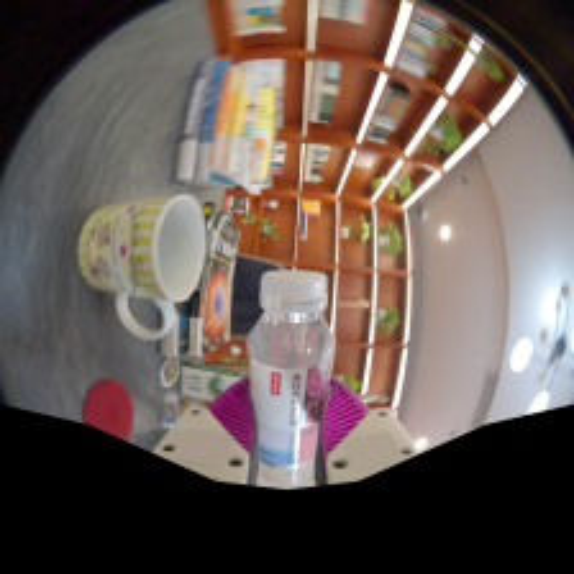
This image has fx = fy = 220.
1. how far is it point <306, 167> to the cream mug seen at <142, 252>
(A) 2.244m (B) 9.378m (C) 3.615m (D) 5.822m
(A)
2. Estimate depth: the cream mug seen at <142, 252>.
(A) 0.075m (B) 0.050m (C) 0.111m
(C)
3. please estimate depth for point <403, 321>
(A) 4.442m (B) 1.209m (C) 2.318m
(C)
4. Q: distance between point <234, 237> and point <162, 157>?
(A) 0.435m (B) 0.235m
(B)
